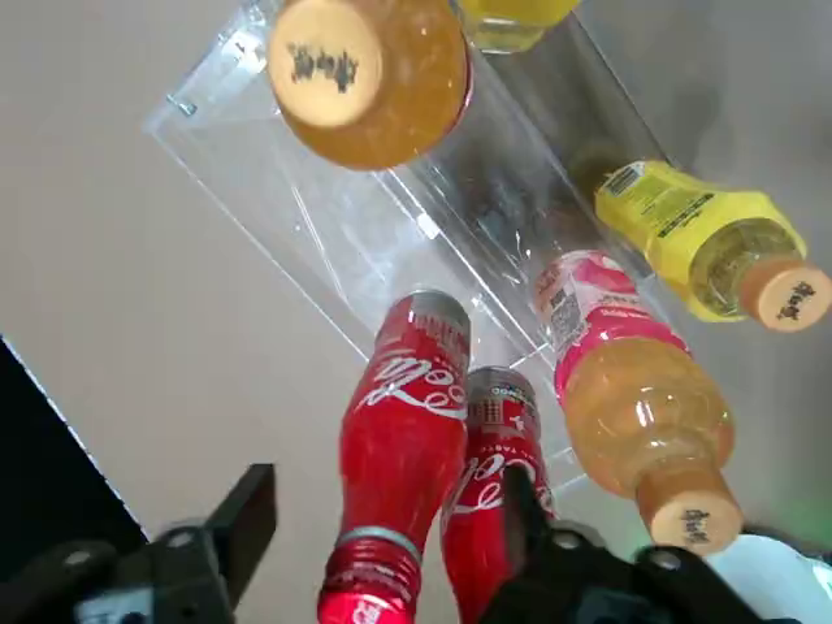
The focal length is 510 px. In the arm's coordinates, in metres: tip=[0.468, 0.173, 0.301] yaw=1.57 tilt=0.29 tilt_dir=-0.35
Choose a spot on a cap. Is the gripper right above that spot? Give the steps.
Cap: pixel (325, 46)
Where the gripper would land: (404, 431)
Error right in the picture ≈ -0.014 m
Error up in the picture ≈ 0.121 m
Picture right, in the arm's axes = (cos(yaw), sin(yaw)) = (cos(1.57), sin(1.57)) = (0.001, 1.000)
Picture up, in the arm's axes = (-sin(yaw), cos(yaw)) = (-1.000, 0.001)
Move = error right * picture right + error up * picture up = -0.014 * (0.001, 1.000) + 0.121 * (-1.000, 0.001) = (-0.121, -0.014) m
Goal = tip + move = (0.468, 0.173) + (-0.121, -0.014) = (0.347, 0.159) m
Distance to move = sqrt((-0.121)^2 + (-0.014)^2) = 0.122 m
Lined up (within 0.02 m)? 0.122 >= 0.02, so no
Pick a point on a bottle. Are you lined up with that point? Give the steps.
Bottle: pixel (723, 247)
Where the gripper would land: (404, 431)
Error right in the picture ≈ 0.139 m
Error up in the picture ≈ 0.046 m
Picture right, in the arm's axes = (cos(yaw), sin(yaw)) = (cos(1.57), sin(1.57)) = (0.001, 1.000)
Picture up, in the arm's axes = (-sin(yaw), cos(yaw)) = (-1.000, 0.001)
Move = error right * picture right + error up * picture up = 0.139 * (0.001, 1.000) + 0.046 * (-1.000, 0.001) = (-0.046, 0.139) m
Goal = tip + move = (0.468, 0.173) + (-0.046, 0.139) = (0.422, 0.312) m
Distance to move = sqrt((-0.046)^2 + 0.139^2) = 0.146 m
Lined up (within 0.02 m)? 0.146 >= 0.02, so no
